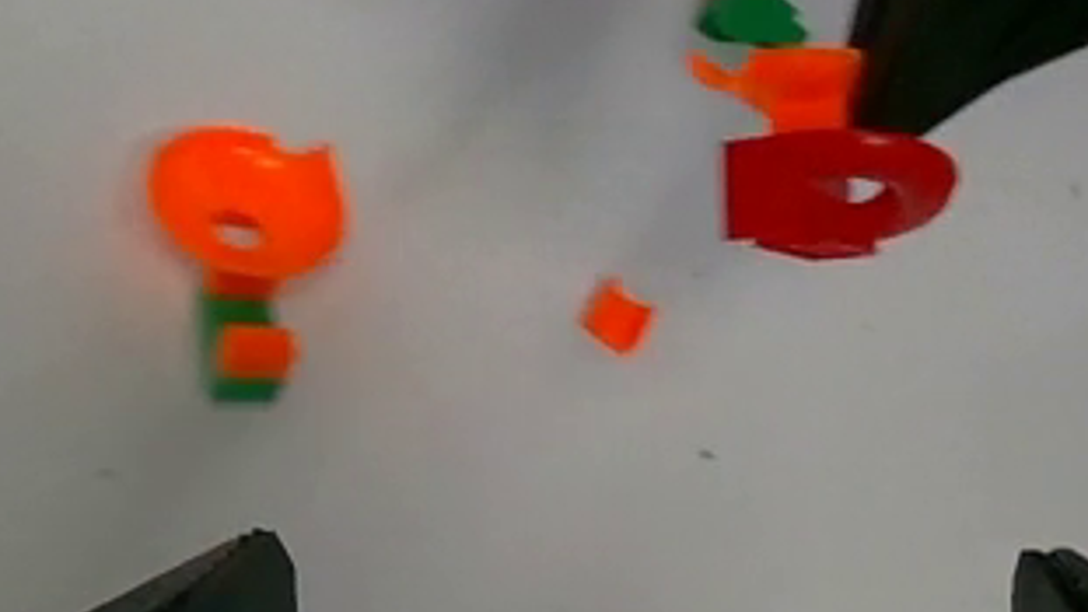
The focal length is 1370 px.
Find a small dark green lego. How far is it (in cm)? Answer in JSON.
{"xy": [743, 12], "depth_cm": 44.3}
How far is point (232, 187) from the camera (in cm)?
33.4
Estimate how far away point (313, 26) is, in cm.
37.3
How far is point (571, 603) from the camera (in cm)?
37.7
